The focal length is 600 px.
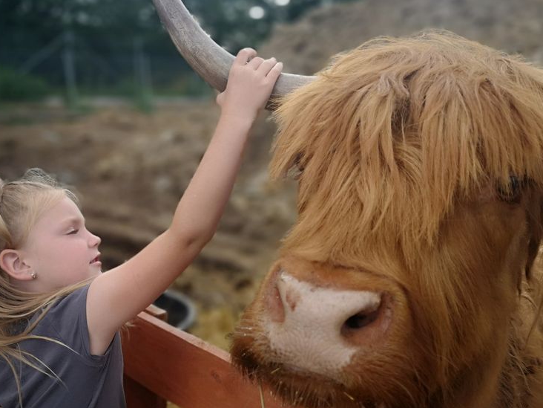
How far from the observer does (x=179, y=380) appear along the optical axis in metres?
1.73

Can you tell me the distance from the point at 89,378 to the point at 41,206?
474mm

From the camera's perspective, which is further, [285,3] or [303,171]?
[285,3]

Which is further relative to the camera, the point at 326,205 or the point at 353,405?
the point at 326,205

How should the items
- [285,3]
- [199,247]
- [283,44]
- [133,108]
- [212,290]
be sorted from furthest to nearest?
[133,108]
[285,3]
[283,44]
[212,290]
[199,247]

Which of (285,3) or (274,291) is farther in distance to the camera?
(285,3)

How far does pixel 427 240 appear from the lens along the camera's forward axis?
1322mm

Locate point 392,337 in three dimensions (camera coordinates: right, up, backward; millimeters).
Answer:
(237, -263, -1157)

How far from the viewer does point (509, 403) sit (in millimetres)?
1968

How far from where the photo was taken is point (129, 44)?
21.7 metres

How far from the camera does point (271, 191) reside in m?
8.43

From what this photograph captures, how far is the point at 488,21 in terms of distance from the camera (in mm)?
9114

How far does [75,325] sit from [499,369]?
46.7 inches

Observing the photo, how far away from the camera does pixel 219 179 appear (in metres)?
1.37

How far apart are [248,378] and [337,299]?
36 cm

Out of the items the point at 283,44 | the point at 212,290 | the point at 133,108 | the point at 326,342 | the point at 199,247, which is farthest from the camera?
the point at 133,108

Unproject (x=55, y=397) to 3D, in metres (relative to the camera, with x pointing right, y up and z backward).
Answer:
(-0.54, -0.49, -1.49)

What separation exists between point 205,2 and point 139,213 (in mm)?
6441

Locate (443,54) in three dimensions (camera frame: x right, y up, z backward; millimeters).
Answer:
(471, 406, -1661)

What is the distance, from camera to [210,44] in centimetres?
185

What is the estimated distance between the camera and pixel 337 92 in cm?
163

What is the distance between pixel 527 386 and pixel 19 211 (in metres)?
1.75

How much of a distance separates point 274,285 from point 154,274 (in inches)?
12.2
